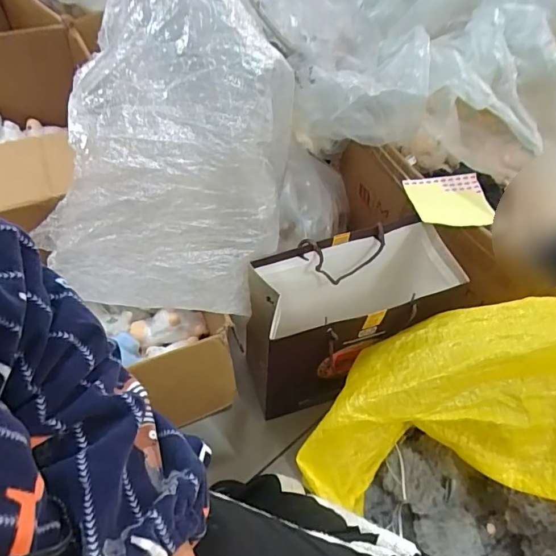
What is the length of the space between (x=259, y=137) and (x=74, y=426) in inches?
12.91

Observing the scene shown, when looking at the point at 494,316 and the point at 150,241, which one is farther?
the point at 494,316

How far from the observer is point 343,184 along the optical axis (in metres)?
0.892

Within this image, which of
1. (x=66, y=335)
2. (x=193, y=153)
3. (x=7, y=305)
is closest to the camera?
(x=7, y=305)

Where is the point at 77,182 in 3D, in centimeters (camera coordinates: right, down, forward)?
(-15.0, -7.1, 33.7)

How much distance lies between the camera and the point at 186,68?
1.398ft

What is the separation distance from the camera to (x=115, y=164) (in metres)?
0.356

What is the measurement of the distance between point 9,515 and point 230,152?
34.4 cm

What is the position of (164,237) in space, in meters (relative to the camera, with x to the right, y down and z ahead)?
(-0.107, -0.038, 0.423)

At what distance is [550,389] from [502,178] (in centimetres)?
36.5

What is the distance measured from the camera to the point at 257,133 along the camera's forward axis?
46.8 centimetres

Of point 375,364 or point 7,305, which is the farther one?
point 375,364

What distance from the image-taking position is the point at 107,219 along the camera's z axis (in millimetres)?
365

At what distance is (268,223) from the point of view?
0.534 m

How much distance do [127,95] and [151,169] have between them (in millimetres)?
67

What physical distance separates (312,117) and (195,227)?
0.984 feet

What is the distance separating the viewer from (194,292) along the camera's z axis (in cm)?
48.2

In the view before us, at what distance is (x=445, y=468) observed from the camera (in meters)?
0.632

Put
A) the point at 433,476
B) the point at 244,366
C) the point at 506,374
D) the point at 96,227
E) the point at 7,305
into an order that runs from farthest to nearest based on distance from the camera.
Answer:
the point at 244,366 > the point at 433,476 > the point at 506,374 > the point at 96,227 > the point at 7,305

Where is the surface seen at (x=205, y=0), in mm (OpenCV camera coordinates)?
(-71, -270, 438)

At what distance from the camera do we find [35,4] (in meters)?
0.909

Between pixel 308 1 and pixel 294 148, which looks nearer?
pixel 308 1

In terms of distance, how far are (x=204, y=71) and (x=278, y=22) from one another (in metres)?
0.349
